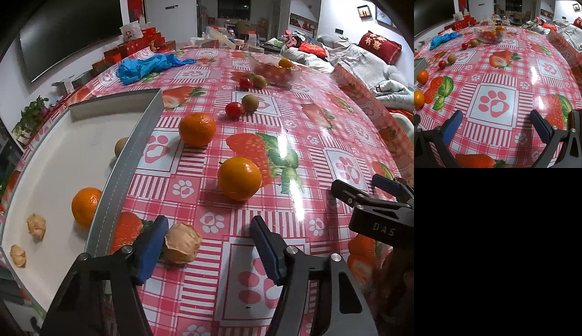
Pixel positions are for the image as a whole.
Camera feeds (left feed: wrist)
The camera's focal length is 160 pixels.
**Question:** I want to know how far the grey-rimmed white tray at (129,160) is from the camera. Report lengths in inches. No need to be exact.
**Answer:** 5 inches

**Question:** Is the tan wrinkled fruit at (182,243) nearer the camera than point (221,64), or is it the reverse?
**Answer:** the tan wrinkled fruit at (182,243)

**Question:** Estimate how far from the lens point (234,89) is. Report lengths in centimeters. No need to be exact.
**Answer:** 25 centimeters

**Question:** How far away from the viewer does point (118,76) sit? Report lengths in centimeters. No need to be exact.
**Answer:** 33 centimeters

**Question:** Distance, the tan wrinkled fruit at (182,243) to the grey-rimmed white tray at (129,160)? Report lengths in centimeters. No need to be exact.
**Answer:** 9 centimeters

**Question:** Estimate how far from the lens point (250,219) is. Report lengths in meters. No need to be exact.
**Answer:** 0.13 meters

